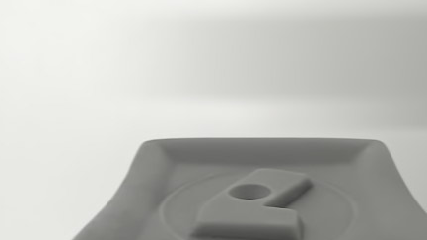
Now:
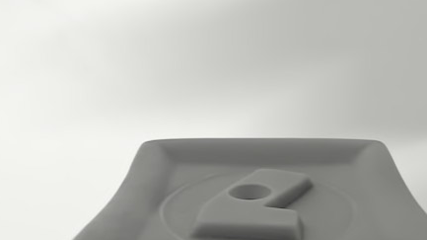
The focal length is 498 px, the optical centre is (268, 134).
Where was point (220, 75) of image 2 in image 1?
[5, 84]
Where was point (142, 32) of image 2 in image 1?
out of view
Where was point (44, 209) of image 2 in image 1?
out of view
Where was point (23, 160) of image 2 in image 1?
out of view
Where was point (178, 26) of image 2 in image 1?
out of view
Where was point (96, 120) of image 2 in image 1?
out of view
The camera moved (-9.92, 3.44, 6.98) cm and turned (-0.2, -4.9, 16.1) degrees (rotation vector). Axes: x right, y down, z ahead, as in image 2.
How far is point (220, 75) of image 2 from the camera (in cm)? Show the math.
Match in image 1: (5, 84)
Lens distortion: small
Corrected for the turn = (5, 84) rotated by (0.2, 4.9, -16.1) degrees = (53, 150)
Shift in x = 53 − 220 = -167 px
Pixels from centre = 53 − 268 = -215 px
Depth = (focal length × move right − pixels from centre × move ahead) / shift = (498 × (-9.92) − (-215) × 6.98) / (-167) = (-4940.16 − (-1500.7)) / (-167) = -3439.46 / (-167) = 20.6 cm
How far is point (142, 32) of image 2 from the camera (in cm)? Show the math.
Match in image 1: out of view, so can't triangulate
Depth by eye ≈ 20.7 cm
